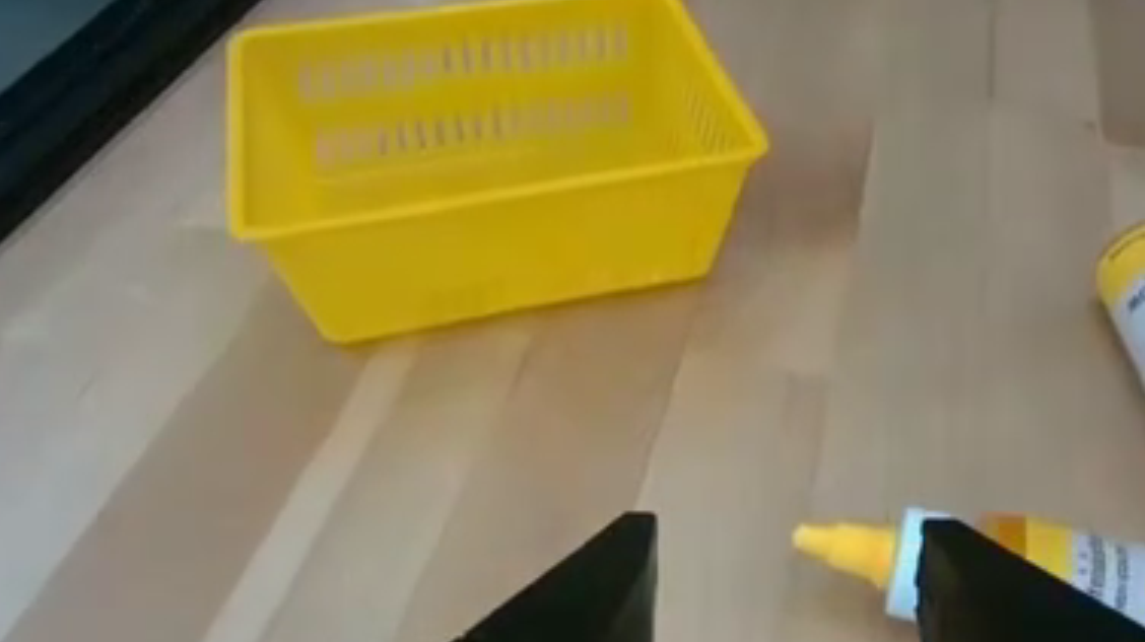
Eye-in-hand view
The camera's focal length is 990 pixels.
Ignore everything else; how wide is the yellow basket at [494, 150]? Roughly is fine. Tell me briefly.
The physical width of the yellow basket at [494, 150] comes out to 0.15 m.
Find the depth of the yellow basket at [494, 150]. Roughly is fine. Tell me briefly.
Along the camera's viewing axis, the yellow basket at [494, 150] is 0.37 m out.
